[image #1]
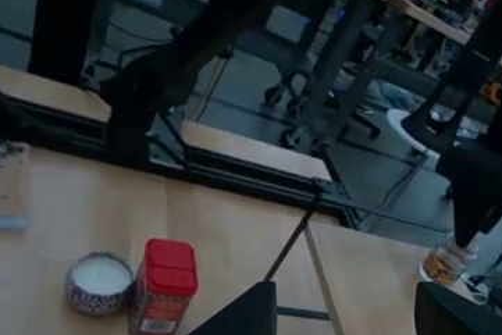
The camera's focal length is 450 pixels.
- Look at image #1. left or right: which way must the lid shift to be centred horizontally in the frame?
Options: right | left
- right
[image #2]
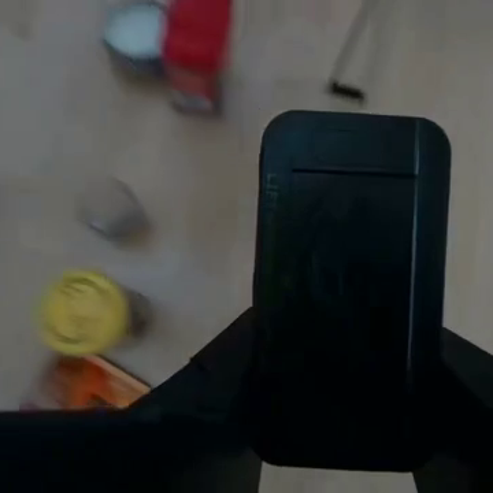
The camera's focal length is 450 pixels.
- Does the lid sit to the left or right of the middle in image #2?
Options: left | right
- left
